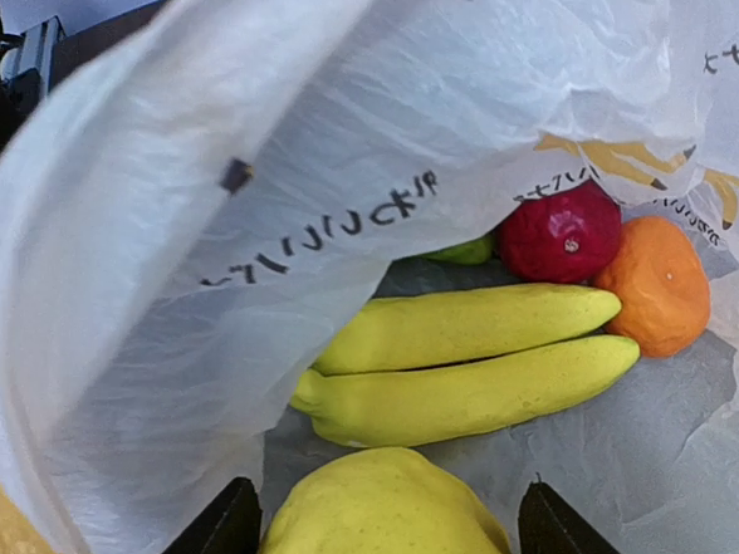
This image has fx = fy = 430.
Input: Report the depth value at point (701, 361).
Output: Close to 22.1 cm.
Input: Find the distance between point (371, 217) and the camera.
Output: Its depth is about 10.8 cm.
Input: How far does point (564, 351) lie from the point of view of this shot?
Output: Looks like 18.3 cm.
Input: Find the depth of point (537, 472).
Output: Point (537, 472) sits about 18.8 cm away.
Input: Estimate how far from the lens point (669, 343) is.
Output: It's roughly 18.8 cm from the lens.
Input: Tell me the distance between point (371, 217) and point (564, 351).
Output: Roughly 12.8 cm.
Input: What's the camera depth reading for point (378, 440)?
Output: Around 16.9 cm.
